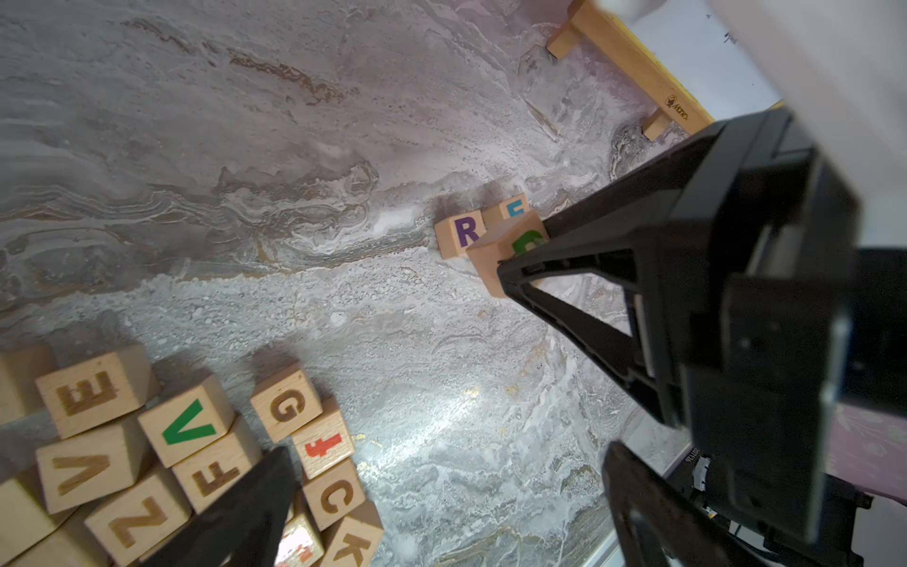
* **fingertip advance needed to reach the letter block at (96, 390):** 2.0 inches
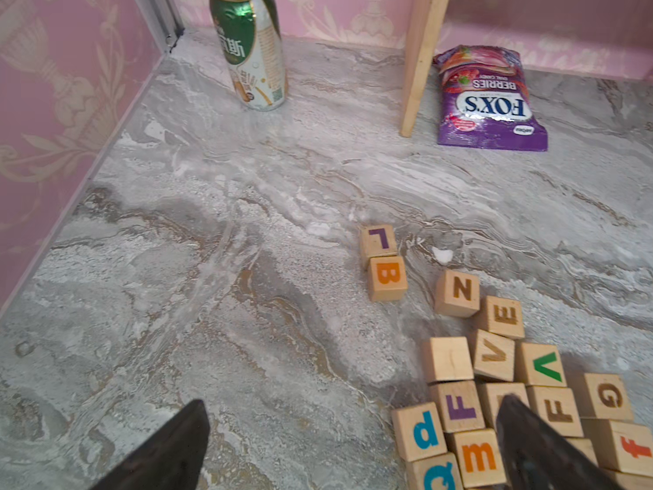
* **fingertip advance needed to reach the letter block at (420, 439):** 2.4 inches
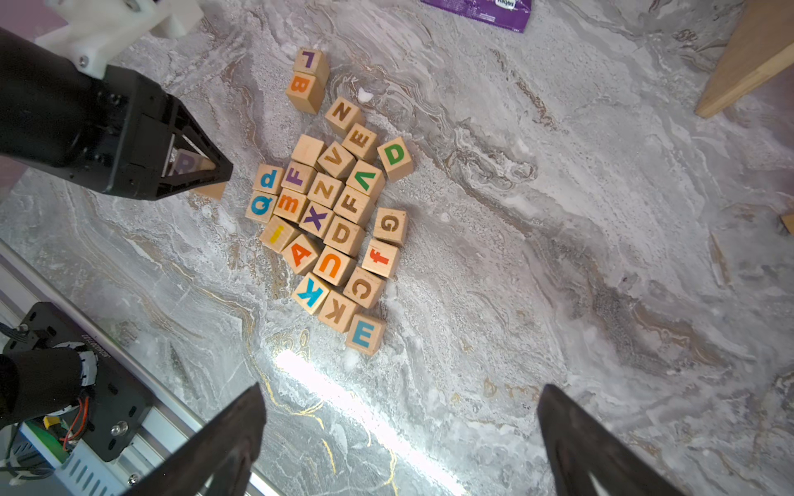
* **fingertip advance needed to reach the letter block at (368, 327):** 5.6 inches
